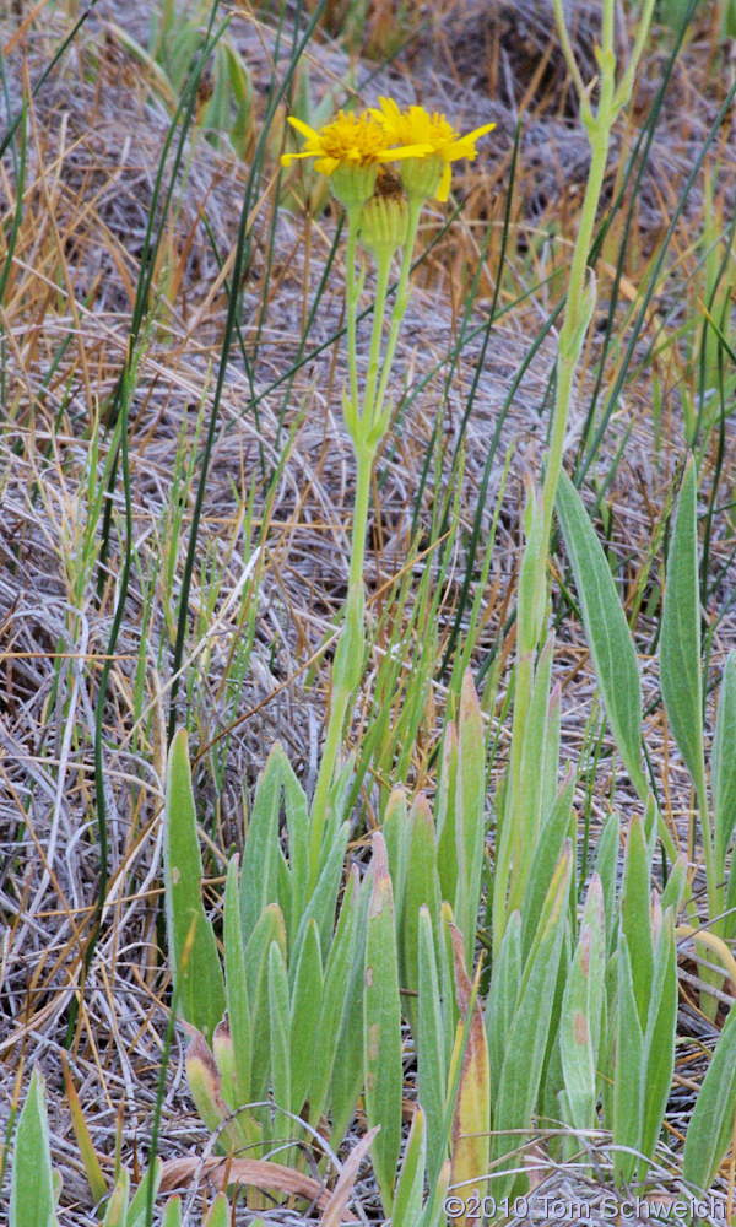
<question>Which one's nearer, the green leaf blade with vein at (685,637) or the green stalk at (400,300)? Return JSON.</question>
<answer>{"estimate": "green stalk"}</answer>
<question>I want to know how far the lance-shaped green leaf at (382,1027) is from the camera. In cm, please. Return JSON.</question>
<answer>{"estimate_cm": 30.3}</answer>
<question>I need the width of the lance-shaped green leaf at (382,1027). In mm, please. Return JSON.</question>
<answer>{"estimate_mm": 6}</answer>
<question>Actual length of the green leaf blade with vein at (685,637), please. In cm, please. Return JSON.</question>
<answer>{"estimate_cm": 7.6}</answer>
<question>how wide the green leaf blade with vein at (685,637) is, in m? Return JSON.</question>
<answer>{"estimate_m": 0.008}</answer>
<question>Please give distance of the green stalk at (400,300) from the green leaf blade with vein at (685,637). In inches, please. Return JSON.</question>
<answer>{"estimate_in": 5.3}</answer>
